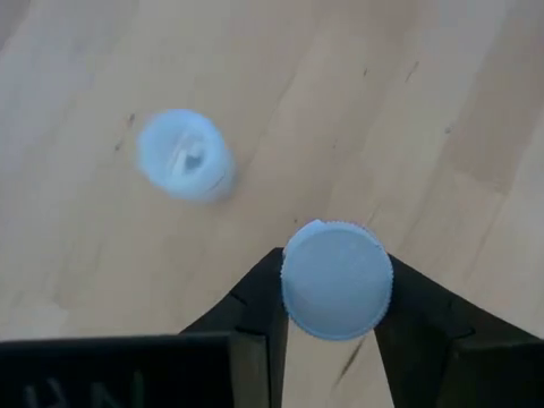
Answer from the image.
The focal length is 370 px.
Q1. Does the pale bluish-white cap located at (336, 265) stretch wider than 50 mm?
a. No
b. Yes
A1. a

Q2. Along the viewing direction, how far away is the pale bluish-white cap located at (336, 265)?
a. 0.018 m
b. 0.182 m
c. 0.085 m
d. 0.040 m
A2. c

